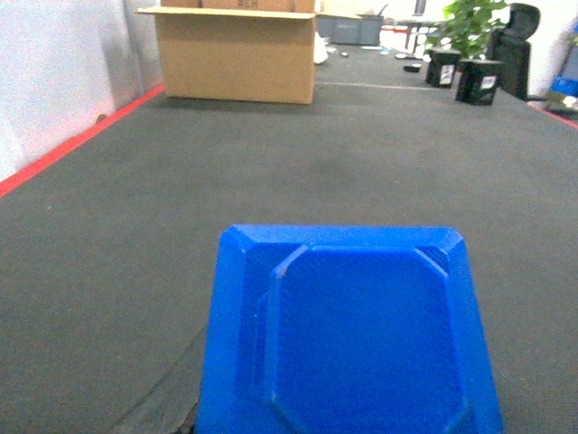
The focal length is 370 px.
[request] What's the depth of the point at (385, 345) in this frame?
[reply] ~63 millimeters
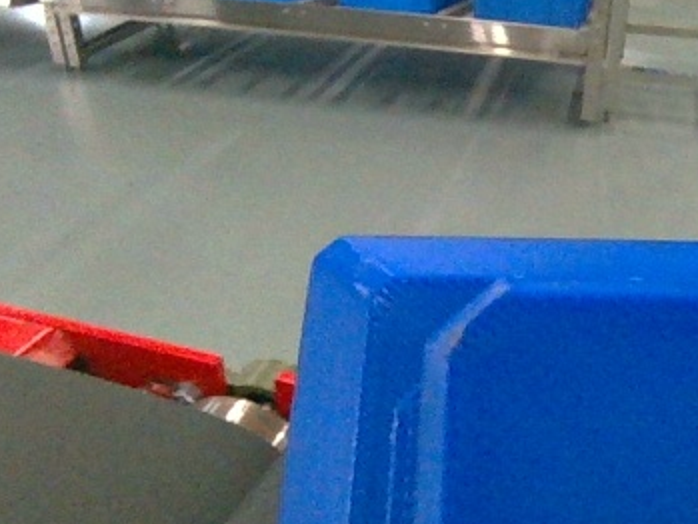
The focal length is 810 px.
[request] What's the depth of the point at (71, 369) in this frame?
[reply] ~489 millimeters
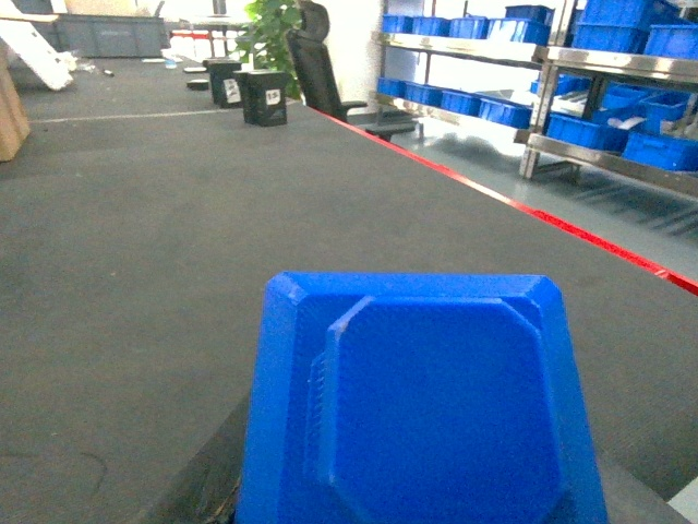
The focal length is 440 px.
[request] What's the depth of the point at (101, 238) in this frame?
[reply] ~615 millimeters
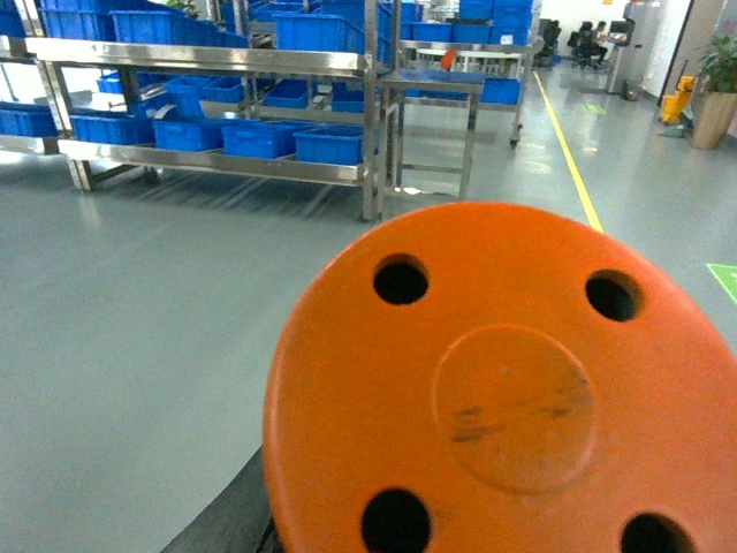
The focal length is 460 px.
[request] What's the depth of the point at (544, 498) in this frame?
[reply] ~62 millimeters
